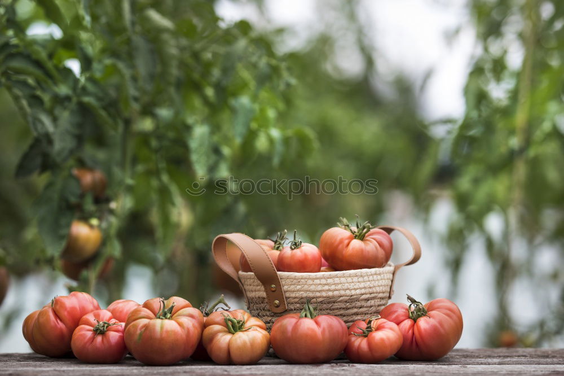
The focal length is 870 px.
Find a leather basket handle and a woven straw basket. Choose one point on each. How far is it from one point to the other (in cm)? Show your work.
Leather basket handle: pixel (255, 265), depth ≈ 100.3 cm
Woven straw basket: pixel (310, 285), depth ≈ 102.2 cm
Offset across the image ≈ 6.8 cm
Depth offset = 102.2 - 100.3 = 1.9 cm
Distance = sqrt(offset across the image^2 + depth offset^2) = sqrt(6.8^2 + 1.9^2) = 7.1 cm
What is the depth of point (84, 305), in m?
1.038
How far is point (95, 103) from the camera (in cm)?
124.2
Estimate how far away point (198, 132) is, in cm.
133.2
